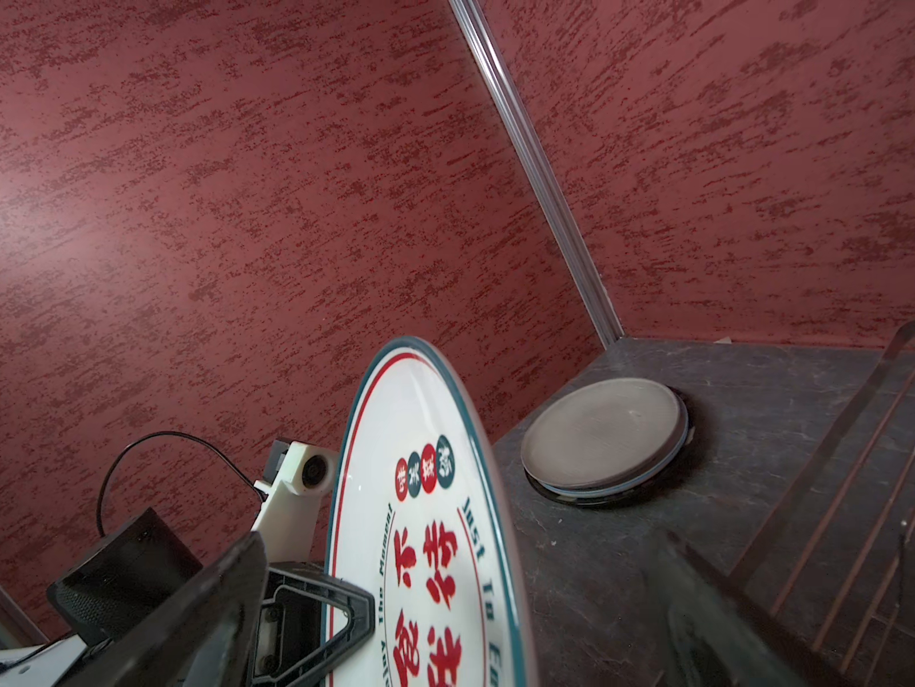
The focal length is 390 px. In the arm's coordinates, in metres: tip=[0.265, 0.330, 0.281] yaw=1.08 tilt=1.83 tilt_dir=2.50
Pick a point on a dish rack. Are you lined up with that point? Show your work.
Dish rack: pixel (874, 559)
Spot straight below the gripper: (493, 635)
Gap right in the image ≈ 0.205 m
Gap up in the image ≈ 0.159 m
Image right, in the arm's axes = (cos(yaw), sin(yaw)) = (cos(1.08), sin(1.08)) = (0.471, 0.882)
Image up, in the arm's axes = (-sin(yaw), cos(yaw)) = (-0.882, 0.471)
Move = gap right × image right + gap up × image up = 0.205 × (0.471, 0.882) + 0.159 × (-0.882, 0.471) = (-0.044, 0.256) m
New position = tip + move = (0.265, 0.330) + (-0.044, 0.256) = (0.221, 0.586) m
Length of the move = √((-0.044)² + 0.256²) = 0.260 m
Lined up (within 0.02 m)? 0.260 ≥ 0.02, so no
